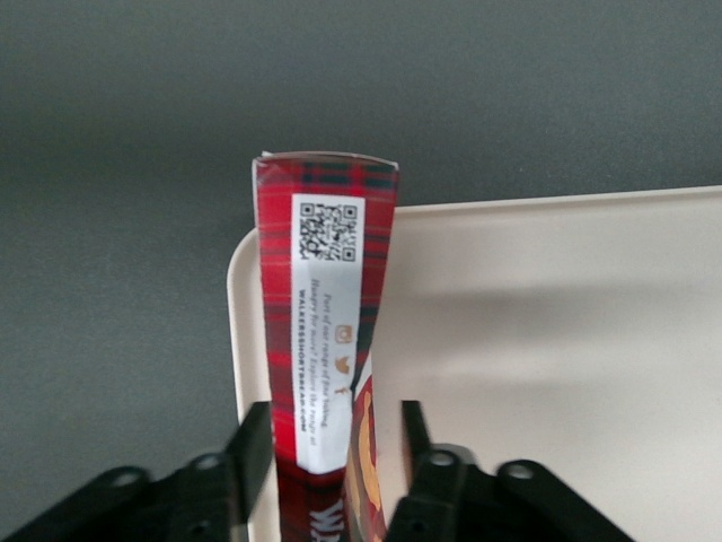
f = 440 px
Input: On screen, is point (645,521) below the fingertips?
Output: Yes.
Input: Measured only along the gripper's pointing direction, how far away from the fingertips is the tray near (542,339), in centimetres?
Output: I'd say 8.0 centimetres.
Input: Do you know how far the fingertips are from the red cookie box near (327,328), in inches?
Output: approx 2.6 inches
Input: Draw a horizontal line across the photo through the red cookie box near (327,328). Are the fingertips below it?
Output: Yes.
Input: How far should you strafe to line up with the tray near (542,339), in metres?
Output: Looks like 0.111 metres to the right.
